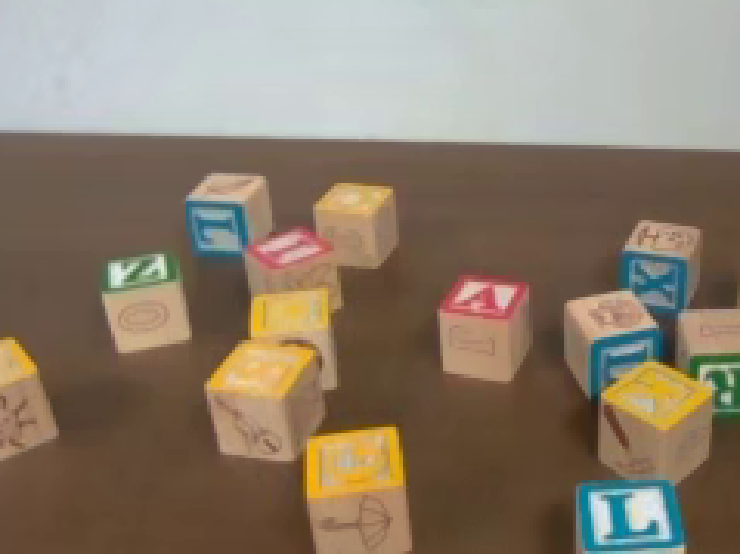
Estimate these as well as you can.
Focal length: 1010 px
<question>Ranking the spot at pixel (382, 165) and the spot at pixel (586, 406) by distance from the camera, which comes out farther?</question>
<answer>The spot at pixel (382, 165).</answer>
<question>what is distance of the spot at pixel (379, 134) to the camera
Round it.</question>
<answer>67 cm.</answer>
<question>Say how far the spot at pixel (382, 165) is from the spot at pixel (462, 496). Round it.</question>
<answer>31 cm.</answer>
